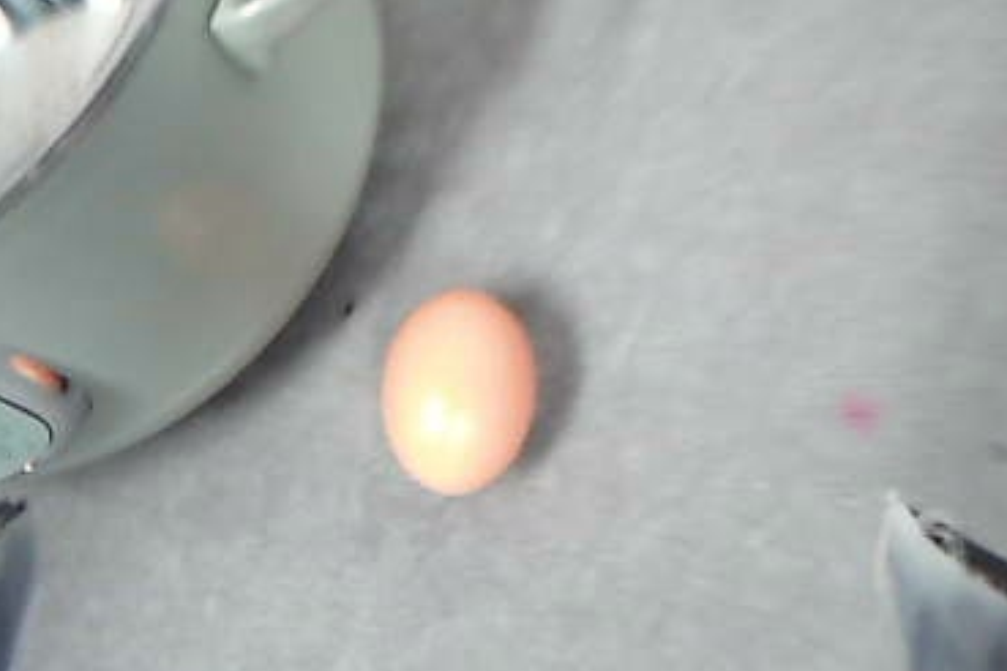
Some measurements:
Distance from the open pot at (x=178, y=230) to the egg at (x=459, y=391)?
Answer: 8.5cm
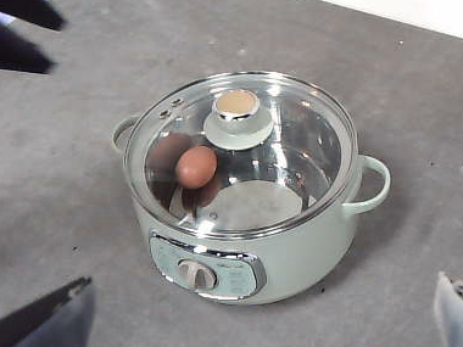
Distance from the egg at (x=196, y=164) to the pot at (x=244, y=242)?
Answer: 16.0cm
